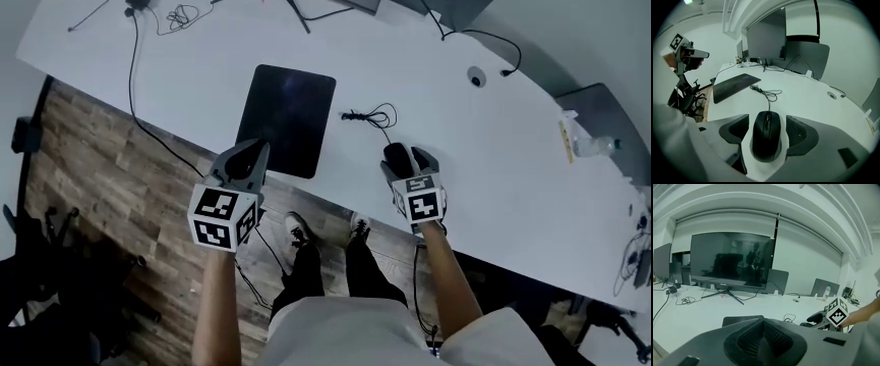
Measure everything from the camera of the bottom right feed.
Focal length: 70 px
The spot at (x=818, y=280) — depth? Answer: 75.6 centimeters
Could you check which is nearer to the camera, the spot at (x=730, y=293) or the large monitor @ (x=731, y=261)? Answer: the large monitor @ (x=731, y=261)
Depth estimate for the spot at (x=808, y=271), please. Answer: 101.5 centimeters
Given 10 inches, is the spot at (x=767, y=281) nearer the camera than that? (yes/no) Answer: no
